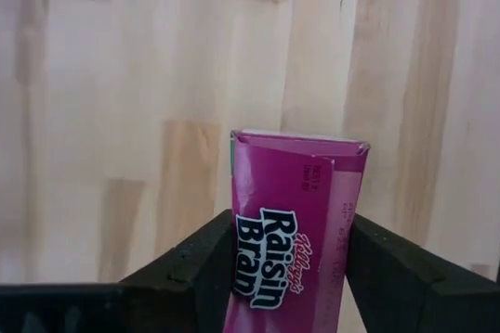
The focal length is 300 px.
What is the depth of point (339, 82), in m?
0.219
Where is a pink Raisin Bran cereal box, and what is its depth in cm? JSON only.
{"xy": [296, 172], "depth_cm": 8.7}
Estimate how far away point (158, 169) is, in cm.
22.3
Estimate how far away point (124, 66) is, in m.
0.214
